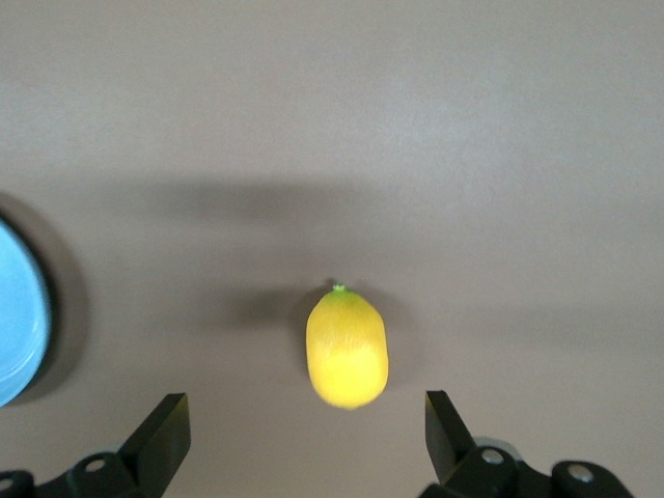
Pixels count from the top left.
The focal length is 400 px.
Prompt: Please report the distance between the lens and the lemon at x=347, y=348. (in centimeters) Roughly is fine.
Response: 26

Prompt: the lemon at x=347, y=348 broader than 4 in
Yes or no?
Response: no

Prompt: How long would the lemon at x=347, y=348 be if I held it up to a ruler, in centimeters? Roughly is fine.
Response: 9

